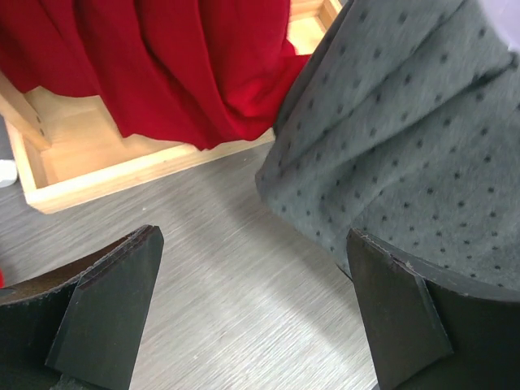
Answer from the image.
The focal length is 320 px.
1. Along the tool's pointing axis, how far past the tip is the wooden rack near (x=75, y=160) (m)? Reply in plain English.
Along where the gripper points, the separation between its tips and the wooden rack near (x=75, y=160) is 0.251 meters.
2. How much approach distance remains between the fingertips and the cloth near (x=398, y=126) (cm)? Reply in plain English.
Moving straight along its axis, the tool tip reaches the level of the cloth near (x=398, y=126) after 9.5 centimeters.
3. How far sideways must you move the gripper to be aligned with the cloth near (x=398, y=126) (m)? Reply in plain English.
Measured sideways from the fingers, the position of the cloth near (x=398, y=126) is 0.099 meters to the right.
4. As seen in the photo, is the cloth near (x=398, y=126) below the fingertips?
No.
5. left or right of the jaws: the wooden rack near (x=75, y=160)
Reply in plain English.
In the photo, the wooden rack near (x=75, y=160) is found to the left of the gripper.
